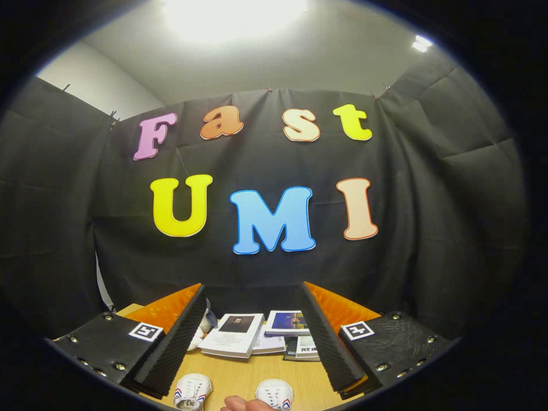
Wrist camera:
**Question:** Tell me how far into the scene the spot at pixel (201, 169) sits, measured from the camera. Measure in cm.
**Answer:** 81.9 cm

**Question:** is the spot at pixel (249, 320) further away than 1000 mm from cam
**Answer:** no

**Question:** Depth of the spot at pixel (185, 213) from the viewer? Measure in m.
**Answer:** 0.783 m

